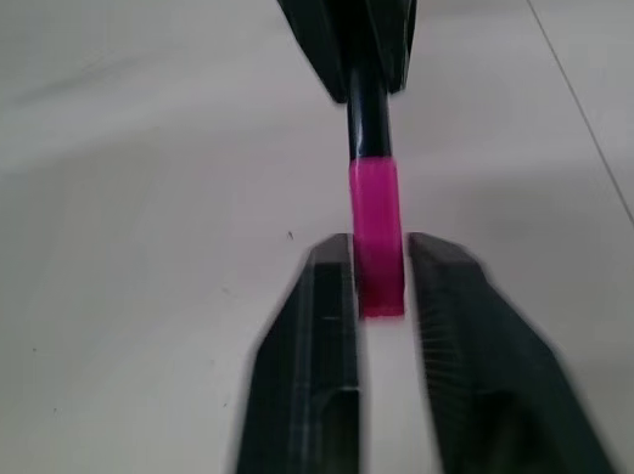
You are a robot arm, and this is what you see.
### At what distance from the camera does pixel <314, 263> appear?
Approximately 8.4 cm.

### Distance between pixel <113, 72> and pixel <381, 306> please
It comes to 24.4 cm.

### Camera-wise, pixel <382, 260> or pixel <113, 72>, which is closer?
It's pixel <382, 260>.

